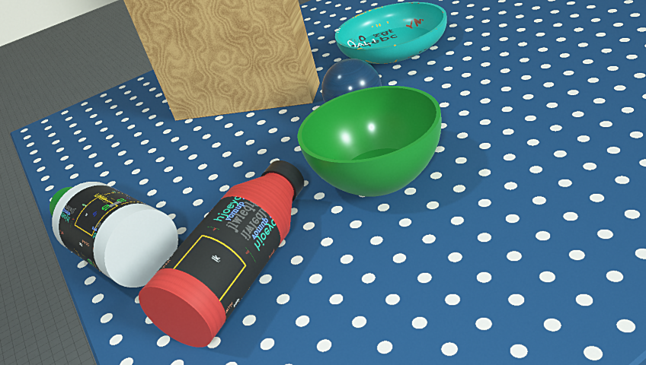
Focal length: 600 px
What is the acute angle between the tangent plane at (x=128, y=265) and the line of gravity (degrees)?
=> Approx. 0 deg
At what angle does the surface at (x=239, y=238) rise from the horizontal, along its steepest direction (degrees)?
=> Approx. 47 deg
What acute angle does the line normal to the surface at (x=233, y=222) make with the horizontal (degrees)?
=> Approx. 64 deg
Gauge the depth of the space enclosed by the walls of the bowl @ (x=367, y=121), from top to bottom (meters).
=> Approx. 0.044m
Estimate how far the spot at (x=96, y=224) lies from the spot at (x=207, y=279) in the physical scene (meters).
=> Approx. 0.106m
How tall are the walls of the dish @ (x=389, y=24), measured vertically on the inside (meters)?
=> Approx. 0.023m
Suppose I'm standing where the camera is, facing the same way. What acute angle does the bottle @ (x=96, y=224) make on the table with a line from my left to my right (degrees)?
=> Approx. 42 deg
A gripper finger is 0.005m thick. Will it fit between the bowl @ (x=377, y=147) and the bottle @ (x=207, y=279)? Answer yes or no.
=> Yes
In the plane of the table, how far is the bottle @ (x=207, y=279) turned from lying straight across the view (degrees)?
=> Approx. 64 deg
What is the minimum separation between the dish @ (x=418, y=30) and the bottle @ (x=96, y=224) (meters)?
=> Approx. 0.277m
